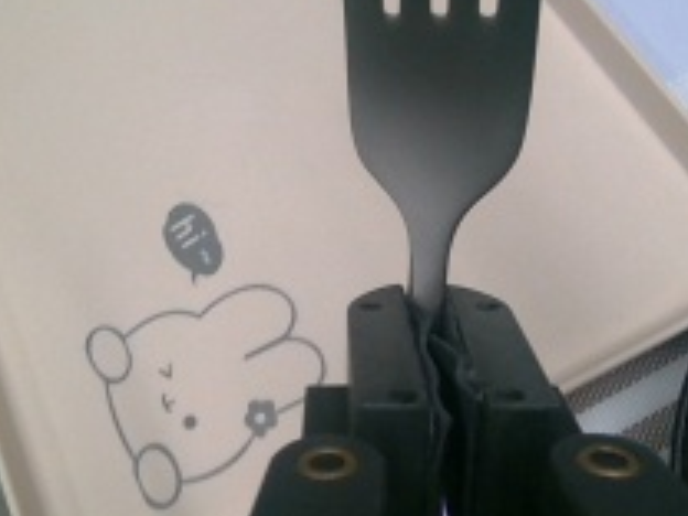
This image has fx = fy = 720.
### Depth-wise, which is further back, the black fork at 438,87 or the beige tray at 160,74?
the beige tray

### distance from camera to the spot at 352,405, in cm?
7.8cm

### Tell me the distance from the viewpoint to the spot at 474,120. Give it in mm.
100mm

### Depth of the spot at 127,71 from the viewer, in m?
0.303m

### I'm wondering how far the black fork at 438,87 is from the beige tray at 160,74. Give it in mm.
226mm

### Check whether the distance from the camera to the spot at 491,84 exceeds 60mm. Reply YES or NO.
YES

